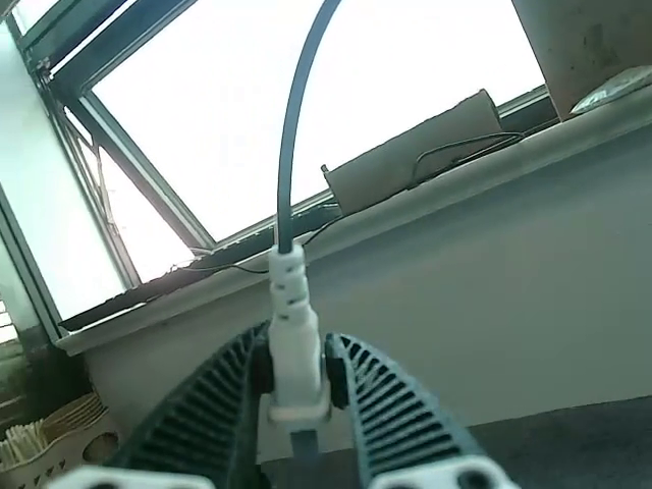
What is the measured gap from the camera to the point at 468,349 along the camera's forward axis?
520 mm

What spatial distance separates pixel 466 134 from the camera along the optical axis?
41.8cm

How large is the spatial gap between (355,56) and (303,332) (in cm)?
55.0

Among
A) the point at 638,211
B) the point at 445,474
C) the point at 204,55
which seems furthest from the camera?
the point at 204,55

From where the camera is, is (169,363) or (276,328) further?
(169,363)

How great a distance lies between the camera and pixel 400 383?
0.317 ft

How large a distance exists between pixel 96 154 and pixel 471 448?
84.2cm

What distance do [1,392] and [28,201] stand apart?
0.27m

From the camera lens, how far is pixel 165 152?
0.76 metres

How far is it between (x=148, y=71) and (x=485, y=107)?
0.55m

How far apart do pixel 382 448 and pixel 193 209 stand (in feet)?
2.43

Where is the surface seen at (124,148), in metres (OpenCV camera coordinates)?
(-0.348, -0.160, 0.761)

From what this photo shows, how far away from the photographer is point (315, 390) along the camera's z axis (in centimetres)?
11.0

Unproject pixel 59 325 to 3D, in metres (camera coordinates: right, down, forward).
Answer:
(-0.409, 0.119, 0.682)

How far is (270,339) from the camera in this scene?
11.1 centimetres

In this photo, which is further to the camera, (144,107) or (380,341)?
(144,107)

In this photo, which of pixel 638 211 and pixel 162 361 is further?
pixel 162 361

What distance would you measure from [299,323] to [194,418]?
3.3cm

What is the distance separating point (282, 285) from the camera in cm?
11.1

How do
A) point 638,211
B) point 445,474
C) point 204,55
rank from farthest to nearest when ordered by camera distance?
point 204,55 > point 638,211 > point 445,474

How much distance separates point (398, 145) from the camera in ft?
1.45

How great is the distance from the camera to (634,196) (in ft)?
1.38

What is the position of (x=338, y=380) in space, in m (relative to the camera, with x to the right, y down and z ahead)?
(0.001, 0.032, 0.110)
